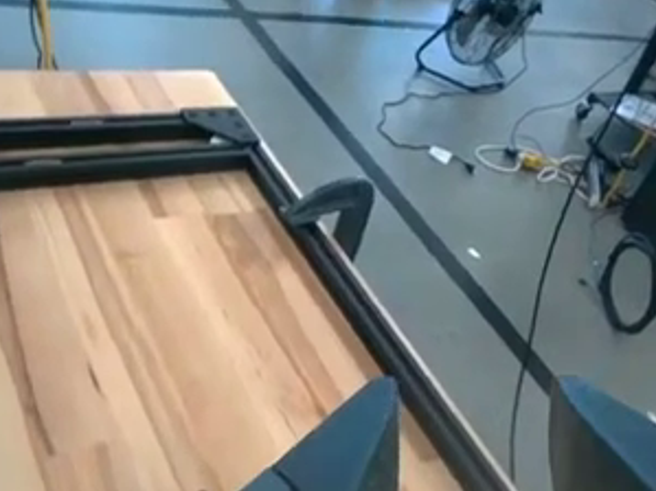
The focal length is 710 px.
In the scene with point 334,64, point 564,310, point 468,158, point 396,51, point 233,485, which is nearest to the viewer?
point 233,485

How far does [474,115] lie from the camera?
2.885 m

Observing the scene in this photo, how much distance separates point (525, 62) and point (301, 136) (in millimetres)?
1561

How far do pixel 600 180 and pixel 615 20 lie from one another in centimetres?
208.6

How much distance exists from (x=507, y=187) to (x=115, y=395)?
2.201 meters

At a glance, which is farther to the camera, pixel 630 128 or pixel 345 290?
pixel 630 128

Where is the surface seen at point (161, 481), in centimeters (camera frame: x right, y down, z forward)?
(-10.2, 14.7, 45.1)

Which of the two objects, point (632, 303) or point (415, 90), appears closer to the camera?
point (632, 303)

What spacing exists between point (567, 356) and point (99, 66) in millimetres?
1746

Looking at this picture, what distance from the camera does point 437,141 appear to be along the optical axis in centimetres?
264.6

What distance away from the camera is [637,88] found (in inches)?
124.44

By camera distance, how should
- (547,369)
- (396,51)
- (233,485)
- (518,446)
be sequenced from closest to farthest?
(233,485) → (518,446) → (547,369) → (396,51)

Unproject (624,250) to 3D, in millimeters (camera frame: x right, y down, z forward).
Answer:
(916, 15, 2115)

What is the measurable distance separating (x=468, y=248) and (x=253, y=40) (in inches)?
51.49

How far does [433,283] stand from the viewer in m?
2.010

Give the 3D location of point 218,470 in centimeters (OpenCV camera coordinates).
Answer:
(-7.0, 14.6, 46.5)

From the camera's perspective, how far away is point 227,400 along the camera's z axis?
0.509 meters

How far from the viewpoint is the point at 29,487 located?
0.430 m

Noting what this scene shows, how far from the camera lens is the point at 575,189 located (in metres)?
2.584

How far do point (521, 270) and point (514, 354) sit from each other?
374 mm

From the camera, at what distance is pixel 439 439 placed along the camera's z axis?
0.516 metres

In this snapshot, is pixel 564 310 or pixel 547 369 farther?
pixel 564 310

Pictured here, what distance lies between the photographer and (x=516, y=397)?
174.3 centimetres
